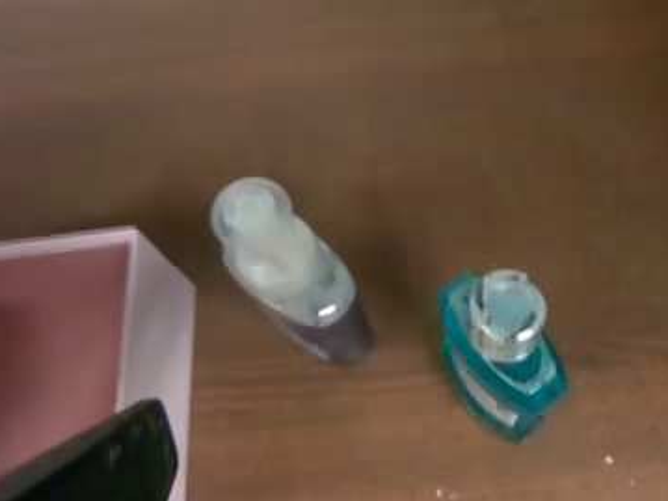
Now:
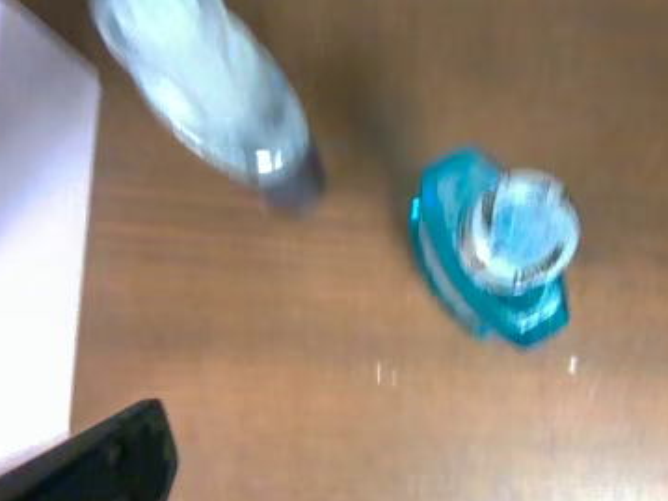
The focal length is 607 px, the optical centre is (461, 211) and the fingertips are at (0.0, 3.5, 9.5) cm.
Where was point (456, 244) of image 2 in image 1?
[471, 340]
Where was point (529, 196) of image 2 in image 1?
[507, 279]
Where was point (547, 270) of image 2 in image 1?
[529, 330]
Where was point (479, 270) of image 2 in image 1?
[485, 349]
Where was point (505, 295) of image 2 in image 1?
[508, 361]
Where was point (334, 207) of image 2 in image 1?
[383, 362]
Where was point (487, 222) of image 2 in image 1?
[480, 305]
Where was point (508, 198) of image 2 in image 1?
[493, 283]
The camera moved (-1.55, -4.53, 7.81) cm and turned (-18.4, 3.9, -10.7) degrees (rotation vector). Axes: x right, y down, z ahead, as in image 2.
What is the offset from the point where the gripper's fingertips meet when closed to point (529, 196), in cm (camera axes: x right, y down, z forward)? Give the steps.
In image 1: (507, 279)
Lens distortion: small
Corrected for the turn = (507, 279) rotated by (18.4, -3.9, 10.7) degrees = (471, 87)
Shift in y = 87 - 196 = -109 px
Pixels from centre = 87 - 211 = -124 px
Depth = (focal length * move down - pixels from centre * move ahead) / shift = (607 * (-4.53) - (-124) * 7.81) / (-109) = (-2749.71 - (-968.44)) / (-109) = -1781.27 / (-109) = 16.3 cm
Right of the camera = (x - centre x) * depth / focal length = (529 - 461) * 16.3 / 607 = 1.8 cm
Down from the camera = (y - centre y) * depth / focal length = (196 - 211) * 16.3 / 607 = -0.4 cm
From the fingertips = (right, down, depth) - fingertips = (1.8, -0.4, 16.3) - (0.0, 3.5, 9.5) = (1.8, -3.9, 6.8) cm
Between the fingers? no
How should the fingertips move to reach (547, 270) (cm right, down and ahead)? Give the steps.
In image 1: (529, 330)
Lens distortion: small
Corrected for the turn = (529, 330) rotated by (18.4, -3.9, 10.7) degrees = (482, 141)
Shift in y = 141 - 270 = -129 px
Pixels from centre = 141 - 211 = -70 px
Depth = (focal length * move down - pixels from centre * move ahead) / shift = (607 * (-4.53) - (-70) * 7.81) / (-129) = (-2749.71 - (-546.7)) / (-129) = -2203.01 / (-129) = 17.1 cm
Right of the camera = (x - centre x) * depth / focal length = (547 - 461) * 17.1 / 607 = 2.4 cm
Down from the camera = (y - centre y) * depth / focal length = (270 - 211) * 17.1 / 607 = 1.7 cm
From the fingertips = (right, down, depth) - fingertips = (2.4, 1.7, 17.1) - (0.0, 3.5, 9.5) = (2.4, -1.8, 7.6) cm
Between the fingers? no
